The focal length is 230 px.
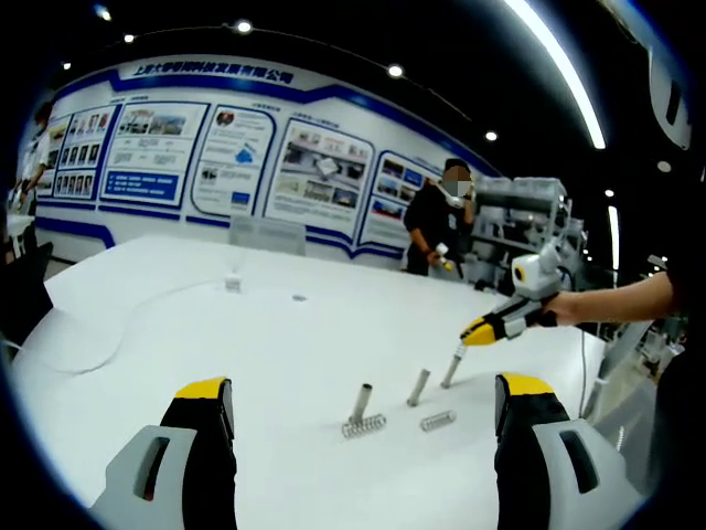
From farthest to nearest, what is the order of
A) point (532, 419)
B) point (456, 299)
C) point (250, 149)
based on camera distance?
point (250, 149) → point (456, 299) → point (532, 419)

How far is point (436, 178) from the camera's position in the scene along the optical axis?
265.4 centimetres

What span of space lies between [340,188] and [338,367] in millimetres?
2151

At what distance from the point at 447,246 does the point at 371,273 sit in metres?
0.736

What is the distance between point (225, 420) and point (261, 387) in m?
0.208

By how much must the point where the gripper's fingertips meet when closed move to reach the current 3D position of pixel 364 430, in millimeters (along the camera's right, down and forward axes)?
(1, 122, 105)

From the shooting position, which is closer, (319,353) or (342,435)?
(342,435)

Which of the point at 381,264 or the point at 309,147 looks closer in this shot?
the point at 309,147

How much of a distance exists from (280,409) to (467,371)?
0.349 meters

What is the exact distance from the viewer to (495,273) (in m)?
2.336

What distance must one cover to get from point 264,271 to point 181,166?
1.841 meters

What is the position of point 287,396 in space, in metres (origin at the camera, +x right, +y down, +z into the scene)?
(-0.089, 0.153, 0.244)

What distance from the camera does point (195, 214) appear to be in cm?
174.3

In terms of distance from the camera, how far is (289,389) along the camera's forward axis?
0.260m

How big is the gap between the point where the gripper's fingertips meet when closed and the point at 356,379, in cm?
22.7

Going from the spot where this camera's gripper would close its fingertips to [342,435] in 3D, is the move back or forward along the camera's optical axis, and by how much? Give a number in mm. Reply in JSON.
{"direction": "forward", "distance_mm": 91}

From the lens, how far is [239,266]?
27.69 inches

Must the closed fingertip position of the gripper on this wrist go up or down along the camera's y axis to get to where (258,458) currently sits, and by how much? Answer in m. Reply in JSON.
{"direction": "down", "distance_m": 0.112}

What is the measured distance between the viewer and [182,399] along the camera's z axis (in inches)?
2.45

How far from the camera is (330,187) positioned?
7.246ft

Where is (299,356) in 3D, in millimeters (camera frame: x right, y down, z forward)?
(-95, 133, 338)

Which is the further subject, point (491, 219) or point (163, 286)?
point (491, 219)

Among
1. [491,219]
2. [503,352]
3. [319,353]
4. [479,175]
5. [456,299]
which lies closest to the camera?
[319,353]

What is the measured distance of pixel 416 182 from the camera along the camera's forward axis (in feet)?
8.400

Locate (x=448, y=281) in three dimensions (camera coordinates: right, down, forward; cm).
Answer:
(60.5, 7.2, 153.7)

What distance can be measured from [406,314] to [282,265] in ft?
1.647

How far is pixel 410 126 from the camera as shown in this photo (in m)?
2.352
